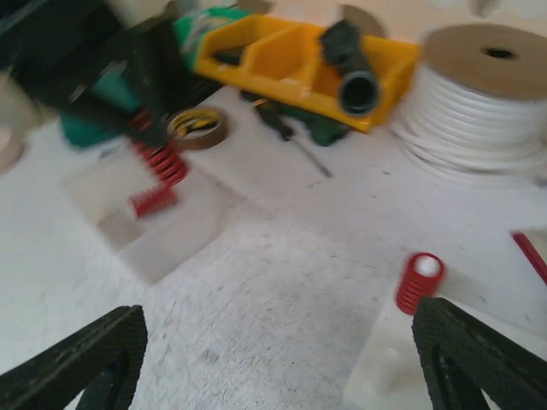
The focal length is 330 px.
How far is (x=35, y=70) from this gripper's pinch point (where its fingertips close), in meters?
0.186

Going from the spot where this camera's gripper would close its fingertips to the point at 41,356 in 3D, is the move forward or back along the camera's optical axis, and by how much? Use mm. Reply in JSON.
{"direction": "back", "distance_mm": 32}

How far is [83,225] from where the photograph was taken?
0.402m

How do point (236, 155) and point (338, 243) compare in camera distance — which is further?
point (236, 155)

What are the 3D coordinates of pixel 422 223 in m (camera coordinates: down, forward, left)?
(0.022, 0.365, -0.167)

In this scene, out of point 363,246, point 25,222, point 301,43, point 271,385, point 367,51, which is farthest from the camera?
point 301,43

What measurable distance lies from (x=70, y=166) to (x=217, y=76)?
28.6 centimetres

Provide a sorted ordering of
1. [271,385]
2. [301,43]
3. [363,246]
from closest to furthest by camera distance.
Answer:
[271,385], [363,246], [301,43]

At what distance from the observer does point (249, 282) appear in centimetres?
33.0

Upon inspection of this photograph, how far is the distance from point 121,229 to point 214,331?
180 mm

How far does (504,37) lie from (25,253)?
2.033ft

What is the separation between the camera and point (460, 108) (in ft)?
1.189

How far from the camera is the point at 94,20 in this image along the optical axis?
17.7 centimetres

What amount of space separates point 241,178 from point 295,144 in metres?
0.099

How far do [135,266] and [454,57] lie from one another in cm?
40.5

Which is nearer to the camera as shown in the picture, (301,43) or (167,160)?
(167,160)

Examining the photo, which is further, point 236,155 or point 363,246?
point 236,155

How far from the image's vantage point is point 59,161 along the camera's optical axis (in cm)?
50.0

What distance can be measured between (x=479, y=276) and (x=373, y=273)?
100 mm

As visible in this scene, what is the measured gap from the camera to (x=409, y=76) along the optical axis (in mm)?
480

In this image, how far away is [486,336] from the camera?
67 millimetres

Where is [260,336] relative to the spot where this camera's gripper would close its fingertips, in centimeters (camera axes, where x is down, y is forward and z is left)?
(8.4, 19.5, 1.0)

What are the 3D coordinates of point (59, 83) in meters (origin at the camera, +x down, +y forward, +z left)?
(-0.069, 0.188, 0.121)

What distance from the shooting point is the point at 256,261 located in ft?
1.136

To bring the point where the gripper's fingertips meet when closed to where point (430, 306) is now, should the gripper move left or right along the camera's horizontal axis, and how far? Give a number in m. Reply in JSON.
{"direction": "right", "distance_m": 0.040}

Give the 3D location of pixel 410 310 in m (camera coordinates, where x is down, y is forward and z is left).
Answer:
(0.090, 0.277, -0.117)

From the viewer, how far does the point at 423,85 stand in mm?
394
